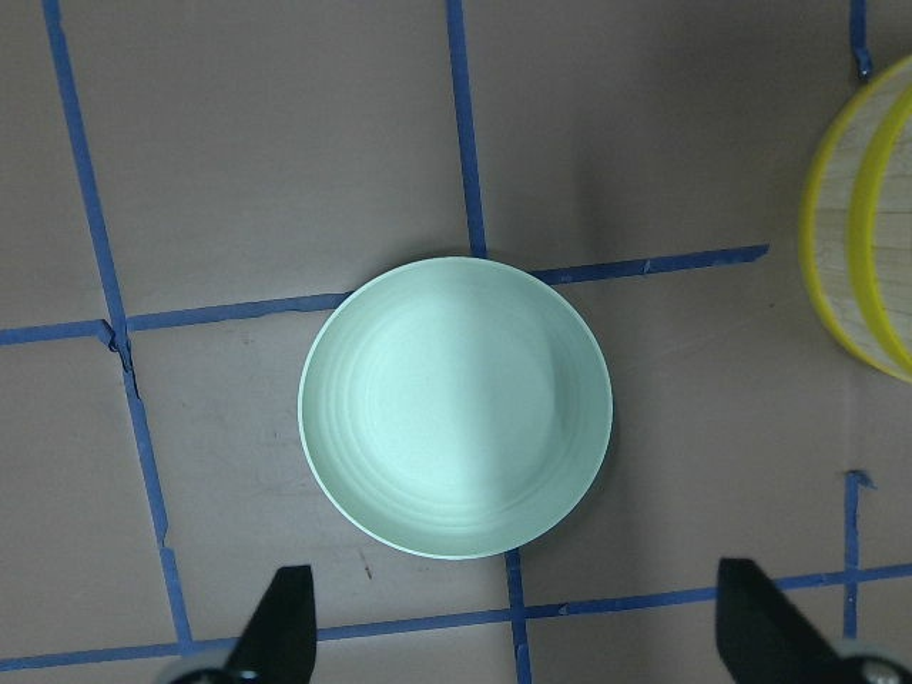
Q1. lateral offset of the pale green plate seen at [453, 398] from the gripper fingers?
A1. 1.9 cm left

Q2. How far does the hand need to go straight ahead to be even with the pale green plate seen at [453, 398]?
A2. 28.3 cm

